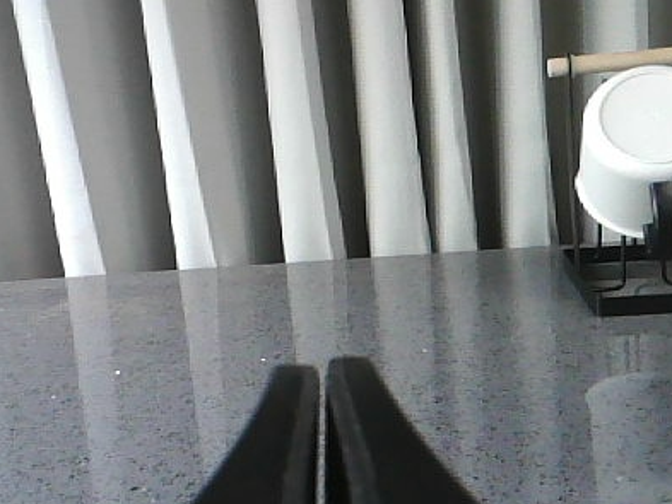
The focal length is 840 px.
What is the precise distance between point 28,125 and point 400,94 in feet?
1.27

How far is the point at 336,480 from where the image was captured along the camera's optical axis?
98mm

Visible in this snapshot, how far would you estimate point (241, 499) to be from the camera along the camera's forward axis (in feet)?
0.27

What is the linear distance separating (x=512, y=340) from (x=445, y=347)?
0.04m

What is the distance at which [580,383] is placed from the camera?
499mm

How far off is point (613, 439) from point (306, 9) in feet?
1.60

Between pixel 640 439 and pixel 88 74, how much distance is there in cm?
60.0

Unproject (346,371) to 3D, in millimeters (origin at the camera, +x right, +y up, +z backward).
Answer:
(1, -15, -109)

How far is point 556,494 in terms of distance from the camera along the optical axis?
38.9 centimetres

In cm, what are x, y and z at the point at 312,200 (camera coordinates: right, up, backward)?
(-2.3, 5.0, -80.8)

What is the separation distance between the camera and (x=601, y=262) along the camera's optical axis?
70.1 centimetres

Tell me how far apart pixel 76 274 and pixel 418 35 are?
415mm

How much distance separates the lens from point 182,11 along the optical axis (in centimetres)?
76.8

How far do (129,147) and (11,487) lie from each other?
0.45 metres

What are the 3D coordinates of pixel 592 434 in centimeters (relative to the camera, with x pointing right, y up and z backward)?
(13.2, -9.4, -43.9)

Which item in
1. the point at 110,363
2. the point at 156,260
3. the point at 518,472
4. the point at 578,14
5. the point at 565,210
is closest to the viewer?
the point at 518,472

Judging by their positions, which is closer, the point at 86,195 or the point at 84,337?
the point at 84,337

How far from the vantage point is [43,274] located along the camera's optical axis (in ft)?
2.93

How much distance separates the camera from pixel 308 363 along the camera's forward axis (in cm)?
57.0

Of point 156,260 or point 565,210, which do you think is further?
point 156,260

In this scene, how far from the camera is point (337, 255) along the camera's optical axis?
2.710ft

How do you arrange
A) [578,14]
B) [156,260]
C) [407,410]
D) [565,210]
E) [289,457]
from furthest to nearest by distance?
[156,260]
[565,210]
[578,14]
[407,410]
[289,457]

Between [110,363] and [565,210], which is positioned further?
[565,210]
